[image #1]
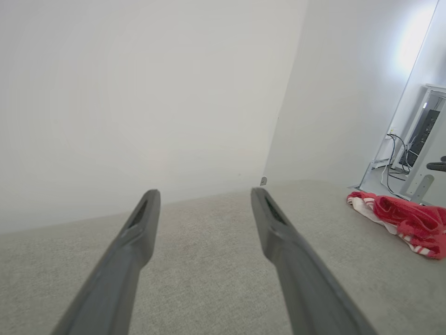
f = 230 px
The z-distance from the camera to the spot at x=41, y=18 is 299 millimeters.
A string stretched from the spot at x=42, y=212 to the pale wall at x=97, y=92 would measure 247 millimeters.
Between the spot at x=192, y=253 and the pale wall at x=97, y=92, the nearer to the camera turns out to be the spot at x=192, y=253.
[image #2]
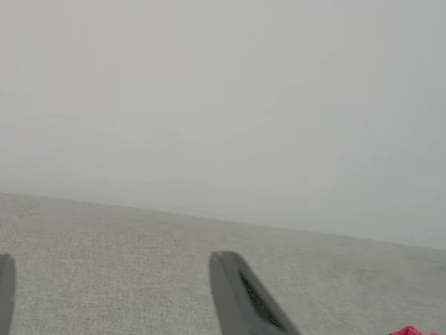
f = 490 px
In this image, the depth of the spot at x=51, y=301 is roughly 322 millimeters.
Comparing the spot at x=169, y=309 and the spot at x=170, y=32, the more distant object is the spot at x=170, y=32.
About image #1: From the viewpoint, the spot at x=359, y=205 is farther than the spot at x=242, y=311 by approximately 229 millimeters.
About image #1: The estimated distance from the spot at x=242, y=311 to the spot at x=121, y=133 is 372 millimeters.
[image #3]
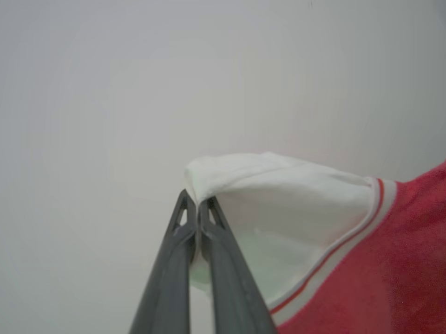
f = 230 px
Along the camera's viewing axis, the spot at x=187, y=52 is 347 millimeters out.
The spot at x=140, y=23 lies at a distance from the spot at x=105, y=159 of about 219 millimeters.
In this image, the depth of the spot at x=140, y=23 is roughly 333 millimeters.
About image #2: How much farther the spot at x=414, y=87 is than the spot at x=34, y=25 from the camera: 163 millimeters.
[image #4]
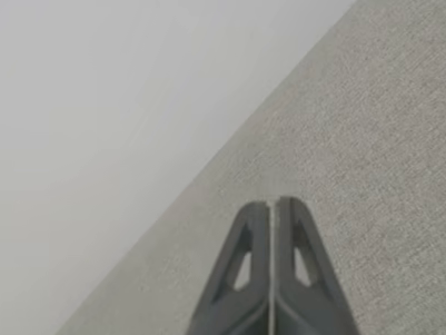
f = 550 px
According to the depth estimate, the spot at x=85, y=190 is 745 millimeters from the camera.
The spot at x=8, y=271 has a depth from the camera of 814 millimeters.
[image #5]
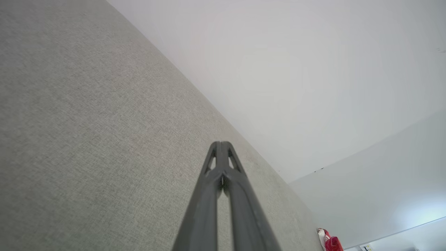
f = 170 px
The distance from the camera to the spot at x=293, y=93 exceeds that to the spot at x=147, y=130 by 396 millimeters.
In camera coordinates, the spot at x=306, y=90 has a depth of 617 millimeters.
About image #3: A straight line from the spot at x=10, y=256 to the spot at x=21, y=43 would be 313 millimeters long.
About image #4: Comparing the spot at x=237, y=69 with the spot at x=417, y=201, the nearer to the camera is the spot at x=417, y=201.
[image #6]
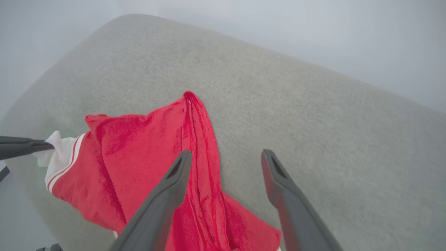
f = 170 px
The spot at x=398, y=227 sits 191 millimeters from the camera.
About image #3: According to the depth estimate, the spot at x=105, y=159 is 323 millimeters from the camera.
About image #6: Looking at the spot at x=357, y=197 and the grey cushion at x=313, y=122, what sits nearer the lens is the spot at x=357, y=197.
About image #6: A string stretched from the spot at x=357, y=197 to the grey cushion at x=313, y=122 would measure 111 millimeters.
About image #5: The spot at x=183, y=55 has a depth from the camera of 576 millimeters.
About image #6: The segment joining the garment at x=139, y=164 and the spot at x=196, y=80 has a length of 175 millimeters.
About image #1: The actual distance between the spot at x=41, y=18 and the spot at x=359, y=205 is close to 616 millimeters.
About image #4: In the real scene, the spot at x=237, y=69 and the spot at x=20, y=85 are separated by 256 millimeters, point to point.
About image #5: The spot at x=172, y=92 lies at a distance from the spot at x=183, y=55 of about 297 millimeters.
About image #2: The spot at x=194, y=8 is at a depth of 617 millimeters.
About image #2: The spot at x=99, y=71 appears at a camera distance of 617 millimeters.
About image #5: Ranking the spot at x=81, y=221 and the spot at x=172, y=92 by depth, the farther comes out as the spot at x=172, y=92.
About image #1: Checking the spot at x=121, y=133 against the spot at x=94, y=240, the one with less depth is the spot at x=94, y=240.
